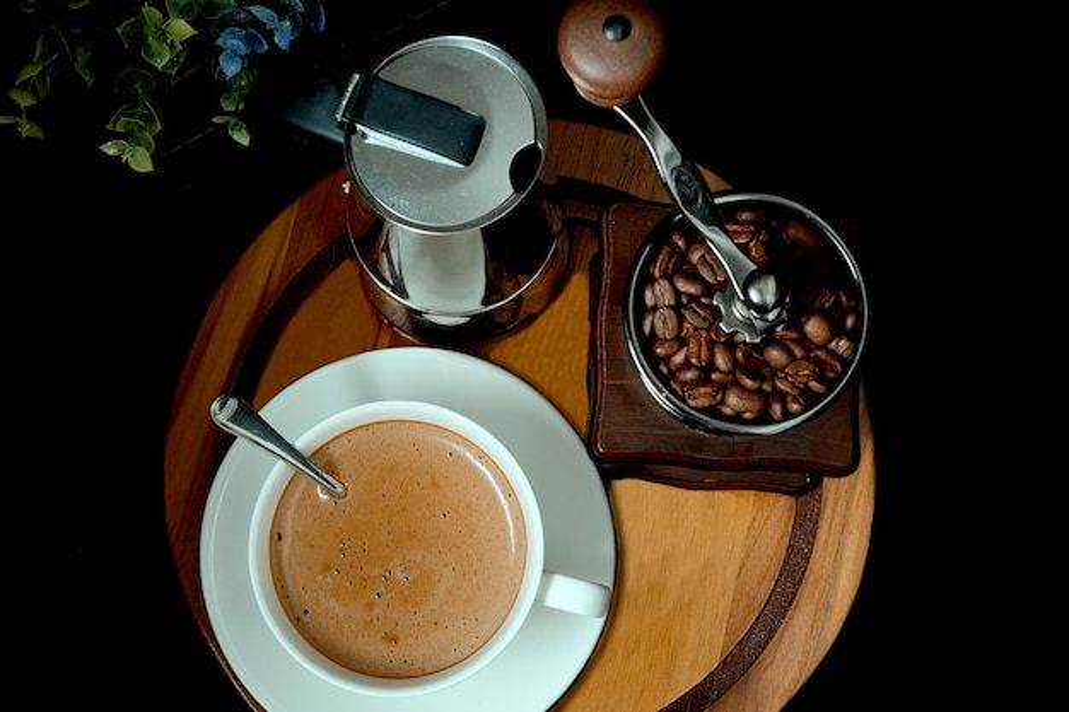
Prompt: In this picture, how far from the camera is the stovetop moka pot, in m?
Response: The camera is 0.587 metres from the stovetop moka pot.

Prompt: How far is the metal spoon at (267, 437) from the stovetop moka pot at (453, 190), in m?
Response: 0.111 metres or so.

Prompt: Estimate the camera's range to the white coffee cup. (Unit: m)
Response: Maybe 0.633 metres.

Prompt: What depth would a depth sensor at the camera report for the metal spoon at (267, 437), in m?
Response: Estimated at 0.610 metres.

